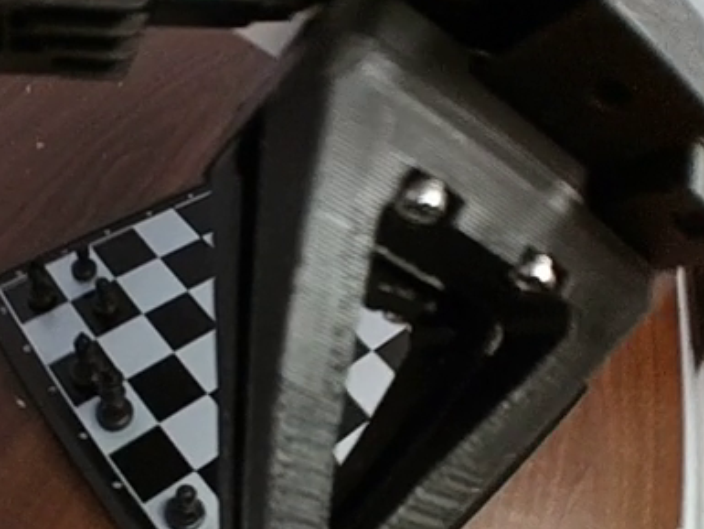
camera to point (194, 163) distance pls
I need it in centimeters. About 45.7cm.
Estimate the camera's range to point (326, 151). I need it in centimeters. About 7.0cm.
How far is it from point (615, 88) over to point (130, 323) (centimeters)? Estimated: 30.6cm.
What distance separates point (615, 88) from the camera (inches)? Estimated at 2.8in.
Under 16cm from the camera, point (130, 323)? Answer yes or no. no
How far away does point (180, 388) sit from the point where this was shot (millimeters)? It's 311mm away.
